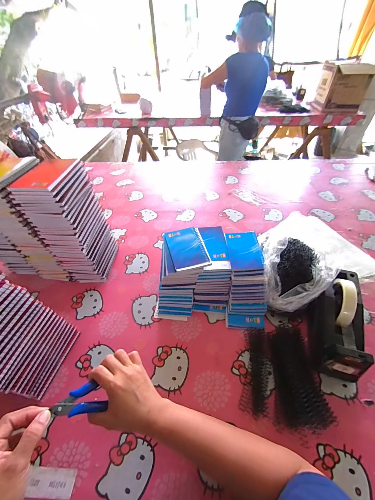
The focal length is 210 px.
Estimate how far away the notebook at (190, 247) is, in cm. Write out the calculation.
Edge pixels: (181, 229), (194, 268)
Actual span ≈ 10.0 cm
Span in the image = √((194 − 181)² + (268 − 229)²) = 41 px
Depth = focal length × actual span ÷ span in the image = 210 × 10.0 ÷ 41 = 51.2 cm
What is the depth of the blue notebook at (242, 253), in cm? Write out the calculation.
Edge pixels: (228, 251), (262, 251)
Actual span ≈ 8.5 cm
Span in the image = 262 − 228 = 34 px
Depth = focal length × actual span ÷ span in the image = 210 × 8.5 ÷ 34 = 52.5 cm
